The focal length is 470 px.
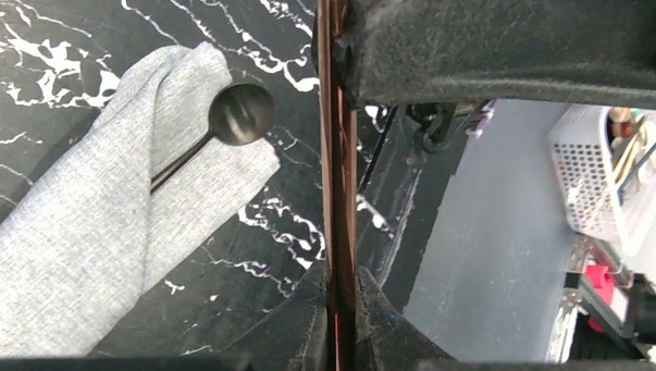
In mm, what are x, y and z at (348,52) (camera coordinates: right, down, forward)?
(3, -19, 67)

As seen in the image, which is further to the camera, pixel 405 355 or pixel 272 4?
pixel 272 4

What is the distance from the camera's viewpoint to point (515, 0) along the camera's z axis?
6.9cm

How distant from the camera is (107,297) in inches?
11.91

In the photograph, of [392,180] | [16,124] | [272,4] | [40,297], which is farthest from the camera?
[392,180]

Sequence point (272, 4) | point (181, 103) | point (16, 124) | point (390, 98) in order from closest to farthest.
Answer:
point (390, 98), point (16, 124), point (181, 103), point (272, 4)

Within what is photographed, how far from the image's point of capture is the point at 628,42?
88mm

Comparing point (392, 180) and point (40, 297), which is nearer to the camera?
point (40, 297)

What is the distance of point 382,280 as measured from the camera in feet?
1.659

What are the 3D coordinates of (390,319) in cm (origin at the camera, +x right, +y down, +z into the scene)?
(1.3, 2.8, 9.5)

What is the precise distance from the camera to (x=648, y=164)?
0.871 metres

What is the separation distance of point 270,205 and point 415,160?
205 millimetres

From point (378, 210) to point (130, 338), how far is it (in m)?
0.272

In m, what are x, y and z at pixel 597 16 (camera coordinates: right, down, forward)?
(0.046, -0.029, 0.080)

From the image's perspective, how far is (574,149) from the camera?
28.31 inches

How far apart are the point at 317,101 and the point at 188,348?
246mm

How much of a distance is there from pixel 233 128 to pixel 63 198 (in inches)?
5.14

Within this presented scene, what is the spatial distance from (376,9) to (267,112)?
327 mm

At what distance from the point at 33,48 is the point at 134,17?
0.071m

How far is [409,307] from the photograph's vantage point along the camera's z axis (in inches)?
20.97

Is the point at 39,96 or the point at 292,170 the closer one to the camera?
the point at 39,96

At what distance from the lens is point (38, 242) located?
0.280 metres

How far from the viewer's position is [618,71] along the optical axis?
88 mm
